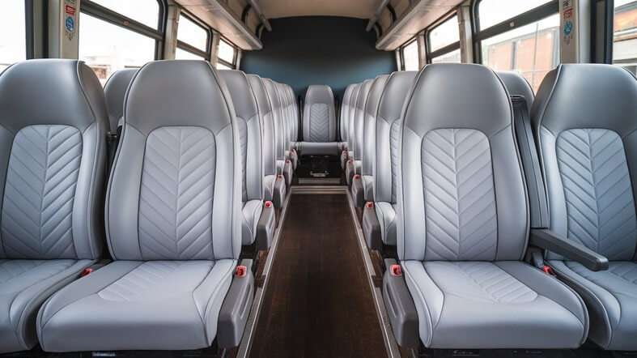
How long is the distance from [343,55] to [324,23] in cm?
91

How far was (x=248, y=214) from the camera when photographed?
2328mm

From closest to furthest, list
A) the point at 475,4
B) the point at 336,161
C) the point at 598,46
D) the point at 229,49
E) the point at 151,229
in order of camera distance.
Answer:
the point at 151,229 → the point at 598,46 → the point at 475,4 → the point at 336,161 → the point at 229,49

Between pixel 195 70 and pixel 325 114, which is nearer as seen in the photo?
pixel 195 70

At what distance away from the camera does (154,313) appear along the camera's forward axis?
133cm

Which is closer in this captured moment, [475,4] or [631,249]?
[631,249]

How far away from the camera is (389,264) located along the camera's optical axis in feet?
5.96

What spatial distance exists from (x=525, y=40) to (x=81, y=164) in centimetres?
419

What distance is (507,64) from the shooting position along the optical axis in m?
4.63

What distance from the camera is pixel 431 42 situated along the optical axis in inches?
303

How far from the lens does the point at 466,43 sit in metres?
5.52

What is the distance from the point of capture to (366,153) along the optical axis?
352cm

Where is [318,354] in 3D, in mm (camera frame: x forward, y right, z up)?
(2082, 0, -914)

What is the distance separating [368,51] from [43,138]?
364 inches

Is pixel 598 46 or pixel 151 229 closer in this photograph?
pixel 151 229

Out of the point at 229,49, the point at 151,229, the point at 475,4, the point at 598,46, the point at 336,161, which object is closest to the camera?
the point at 151,229

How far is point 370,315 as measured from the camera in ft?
8.09

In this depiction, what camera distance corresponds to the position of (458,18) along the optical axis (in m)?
5.64

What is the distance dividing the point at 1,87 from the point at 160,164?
2.60 feet

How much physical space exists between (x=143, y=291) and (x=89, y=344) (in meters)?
0.23

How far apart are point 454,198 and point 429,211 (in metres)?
0.13

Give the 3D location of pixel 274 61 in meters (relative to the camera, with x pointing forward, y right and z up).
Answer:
(10.20, -1.12, 3.01)

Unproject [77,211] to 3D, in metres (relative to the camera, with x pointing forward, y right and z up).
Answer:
(1.82, -1.10, -0.15)
